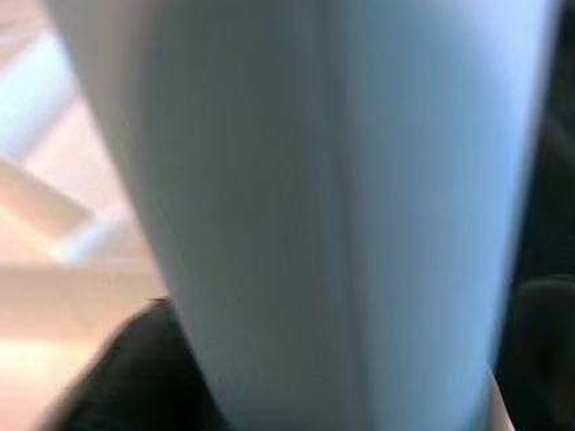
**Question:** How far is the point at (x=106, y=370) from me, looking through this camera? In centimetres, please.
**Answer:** 7.0

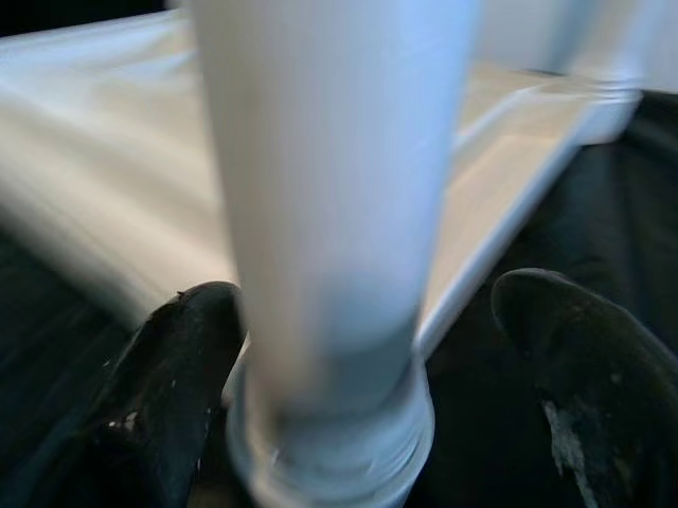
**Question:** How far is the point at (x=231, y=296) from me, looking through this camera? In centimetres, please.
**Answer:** 8.1

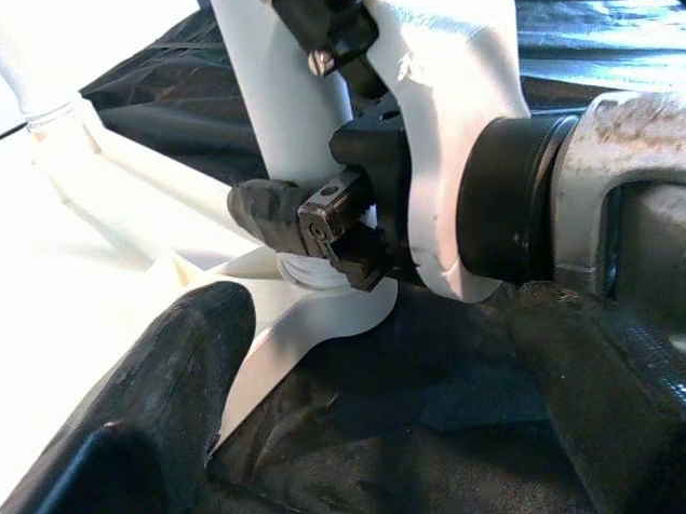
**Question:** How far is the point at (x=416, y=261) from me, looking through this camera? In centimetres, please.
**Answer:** 11.0

